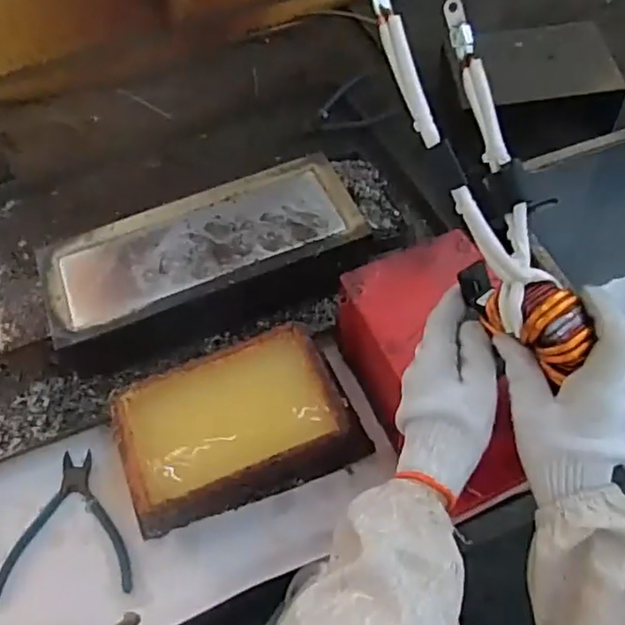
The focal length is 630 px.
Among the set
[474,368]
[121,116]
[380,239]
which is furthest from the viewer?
[121,116]

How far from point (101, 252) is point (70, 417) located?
0.178 metres

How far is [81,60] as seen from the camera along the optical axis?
1.003m

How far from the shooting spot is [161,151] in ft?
2.876

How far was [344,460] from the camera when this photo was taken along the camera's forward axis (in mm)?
617

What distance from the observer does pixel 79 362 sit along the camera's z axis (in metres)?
0.708

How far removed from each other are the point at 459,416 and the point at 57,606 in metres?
0.402

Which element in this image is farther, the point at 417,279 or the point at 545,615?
the point at 417,279

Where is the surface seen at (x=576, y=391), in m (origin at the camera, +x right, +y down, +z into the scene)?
(0.176, 0.053, 0.420)

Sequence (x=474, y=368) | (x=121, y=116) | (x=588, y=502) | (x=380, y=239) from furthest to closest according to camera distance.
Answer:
(x=121, y=116)
(x=380, y=239)
(x=474, y=368)
(x=588, y=502)

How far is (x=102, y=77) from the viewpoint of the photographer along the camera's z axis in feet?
3.249

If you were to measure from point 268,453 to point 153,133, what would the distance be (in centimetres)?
54.9

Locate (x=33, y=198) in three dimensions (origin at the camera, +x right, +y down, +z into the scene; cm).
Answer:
(-37.9, -15.5, 85.6)

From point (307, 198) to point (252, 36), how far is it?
47.8 cm

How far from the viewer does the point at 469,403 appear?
1.463 feet

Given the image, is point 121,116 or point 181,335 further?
point 121,116

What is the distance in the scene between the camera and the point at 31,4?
3.023 ft

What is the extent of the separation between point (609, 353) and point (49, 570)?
51.3 cm

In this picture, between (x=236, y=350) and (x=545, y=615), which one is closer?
(x=545, y=615)

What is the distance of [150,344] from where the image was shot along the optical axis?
2.312 feet

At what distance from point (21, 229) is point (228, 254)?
0.333 metres

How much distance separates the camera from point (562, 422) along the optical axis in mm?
424

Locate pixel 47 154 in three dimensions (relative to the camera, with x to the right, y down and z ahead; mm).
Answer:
(-382, -228, 909)
